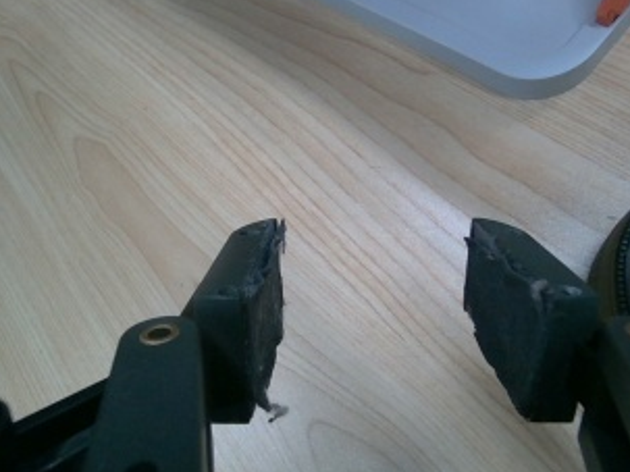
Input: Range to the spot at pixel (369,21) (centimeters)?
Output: 19.4 centimeters
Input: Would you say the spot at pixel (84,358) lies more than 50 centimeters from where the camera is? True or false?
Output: False
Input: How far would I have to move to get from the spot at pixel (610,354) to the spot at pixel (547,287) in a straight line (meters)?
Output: 0.012 meters
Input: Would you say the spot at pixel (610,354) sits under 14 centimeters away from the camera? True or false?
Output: True
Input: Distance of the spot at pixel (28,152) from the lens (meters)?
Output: 0.274 meters
